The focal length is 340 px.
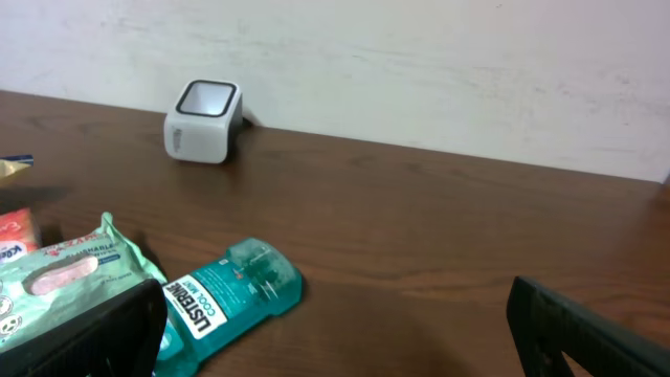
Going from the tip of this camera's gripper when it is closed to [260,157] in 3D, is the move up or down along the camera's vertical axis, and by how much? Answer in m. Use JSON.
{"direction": "up", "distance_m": 0.080}

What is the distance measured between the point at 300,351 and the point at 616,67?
2.025 feet

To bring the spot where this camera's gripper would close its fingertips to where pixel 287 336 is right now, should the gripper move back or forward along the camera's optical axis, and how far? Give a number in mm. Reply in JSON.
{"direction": "forward", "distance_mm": 173}

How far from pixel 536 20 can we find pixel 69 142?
0.711m

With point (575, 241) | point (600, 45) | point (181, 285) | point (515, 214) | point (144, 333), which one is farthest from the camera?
point (600, 45)

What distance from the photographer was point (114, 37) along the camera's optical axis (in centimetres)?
56.6

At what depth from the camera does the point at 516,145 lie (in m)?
0.594

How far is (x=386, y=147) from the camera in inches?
23.65

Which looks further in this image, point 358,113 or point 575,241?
point 358,113

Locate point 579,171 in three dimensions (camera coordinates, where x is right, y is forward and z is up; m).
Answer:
(0.446, 0.606, 0.029)

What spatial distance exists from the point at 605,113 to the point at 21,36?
3.266 feet

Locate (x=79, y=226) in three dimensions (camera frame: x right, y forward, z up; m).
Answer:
(-0.261, 0.348, -0.041)

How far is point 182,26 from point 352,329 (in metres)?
0.530

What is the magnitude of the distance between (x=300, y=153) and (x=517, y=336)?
0.473m

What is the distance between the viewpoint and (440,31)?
51.6cm

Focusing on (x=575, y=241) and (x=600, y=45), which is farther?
(x=600, y=45)

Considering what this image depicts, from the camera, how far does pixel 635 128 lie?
22.19 inches

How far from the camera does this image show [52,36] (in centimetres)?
57.5

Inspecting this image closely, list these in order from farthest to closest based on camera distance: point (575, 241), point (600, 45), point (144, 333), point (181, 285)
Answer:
point (600, 45)
point (575, 241)
point (181, 285)
point (144, 333)

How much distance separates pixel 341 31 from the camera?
0.529 meters

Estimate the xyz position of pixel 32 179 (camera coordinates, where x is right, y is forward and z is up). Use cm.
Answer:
(-36.3, 40.8, 0.9)

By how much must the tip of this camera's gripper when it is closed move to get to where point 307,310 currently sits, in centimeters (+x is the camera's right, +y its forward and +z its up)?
(-2.1, 19.7, -7.1)

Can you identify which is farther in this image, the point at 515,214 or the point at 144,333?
the point at 515,214

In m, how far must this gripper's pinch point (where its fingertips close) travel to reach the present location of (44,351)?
0.062

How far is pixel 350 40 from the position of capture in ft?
1.747

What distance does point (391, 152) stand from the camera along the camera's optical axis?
585mm

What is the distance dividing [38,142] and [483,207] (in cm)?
63.6
